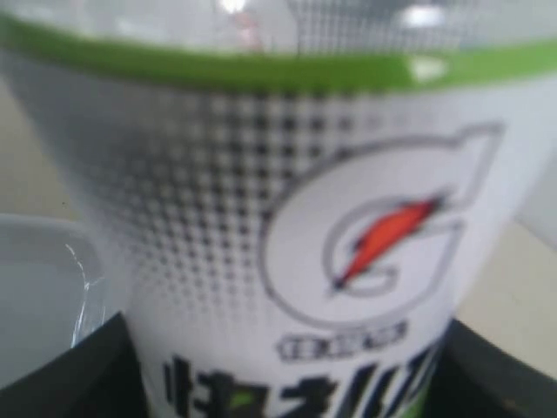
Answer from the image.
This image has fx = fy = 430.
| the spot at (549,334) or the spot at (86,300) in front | the spot at (86,300) |
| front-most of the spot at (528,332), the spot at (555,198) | the spot at (528,332) |
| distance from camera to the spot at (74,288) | 17.9 cm |
